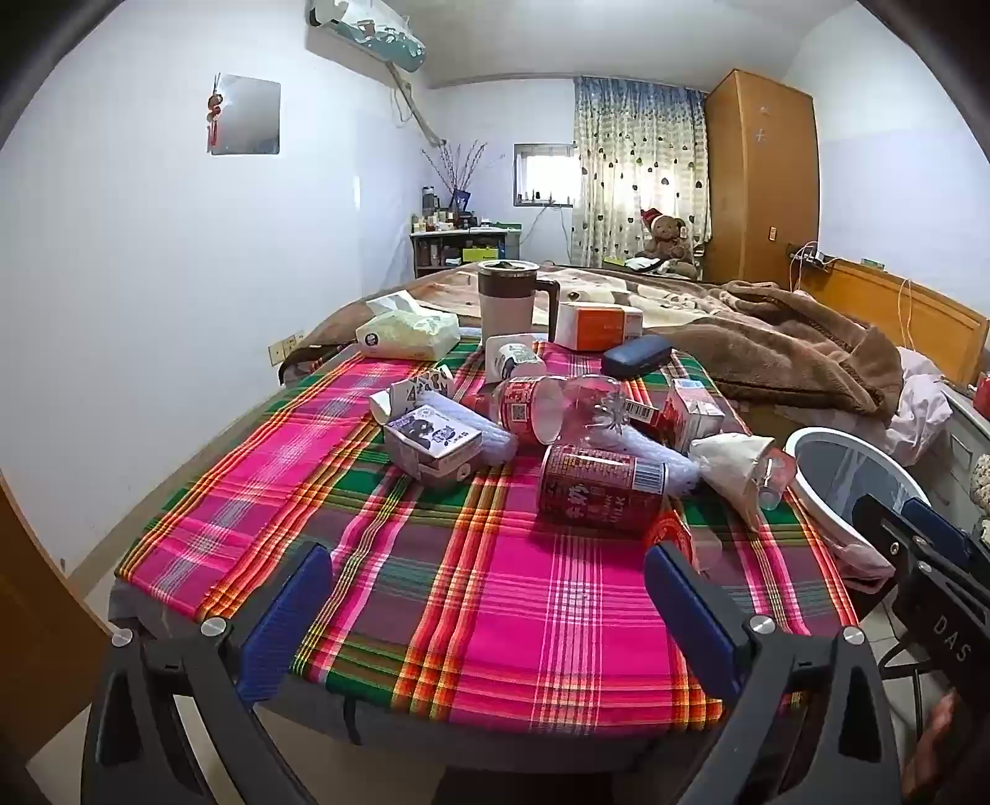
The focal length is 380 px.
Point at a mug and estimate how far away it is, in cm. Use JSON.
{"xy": [507, 298], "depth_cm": 51.0}
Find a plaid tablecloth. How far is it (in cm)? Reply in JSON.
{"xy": [482, 607], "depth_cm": 20.4}
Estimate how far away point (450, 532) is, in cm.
25.6
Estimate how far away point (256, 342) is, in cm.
134.8
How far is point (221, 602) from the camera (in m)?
0.186
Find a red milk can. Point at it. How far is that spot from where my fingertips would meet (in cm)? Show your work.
Where the fingertips would meet: at (490, 533), depth ≈ 13.1 cm
Red milk can: at (597, 489), depth ≈ 23.8 cm
Forward = object depth - fingertip depth = 23.8 - 13.1 = 10.7 cm
Right of the fingertips ≈ 6.9 cm
Down from the fingertips ≈ 0.1 cm
Straight-line distance = √(forward² + right² + down²) = √(10.7² + 6.9² + 0.1²) = 12.7 cm
